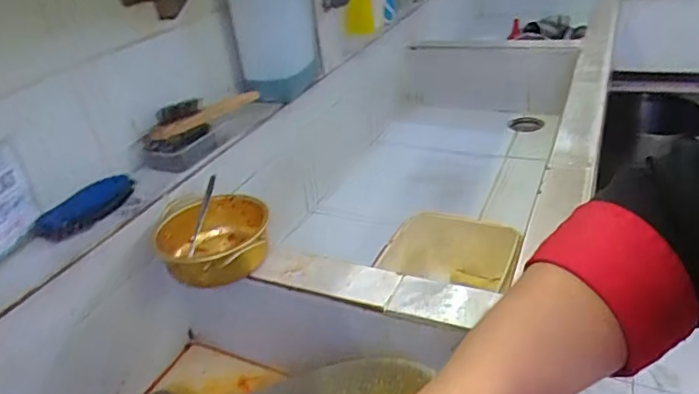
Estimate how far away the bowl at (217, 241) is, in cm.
79.5
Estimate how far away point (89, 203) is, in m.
0.749
